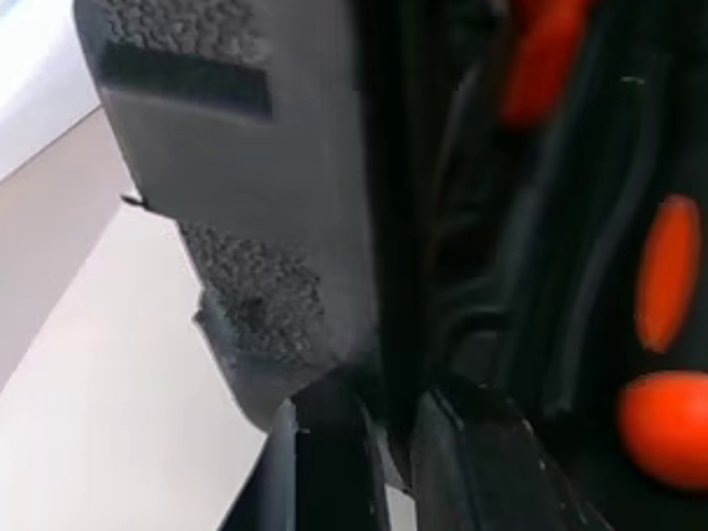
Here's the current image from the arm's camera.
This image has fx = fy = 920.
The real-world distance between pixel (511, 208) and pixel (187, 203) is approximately 6.5 cm.
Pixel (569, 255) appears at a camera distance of 14.1 cm.
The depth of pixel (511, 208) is 14.4 cm.
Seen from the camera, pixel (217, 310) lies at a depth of 11.2 cm.
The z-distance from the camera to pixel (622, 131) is 15.6 cm.
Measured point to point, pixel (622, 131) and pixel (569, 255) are 2.7 cm apart.
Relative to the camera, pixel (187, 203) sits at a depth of 9.4 cm.
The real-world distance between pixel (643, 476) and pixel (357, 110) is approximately 7.6 cm.
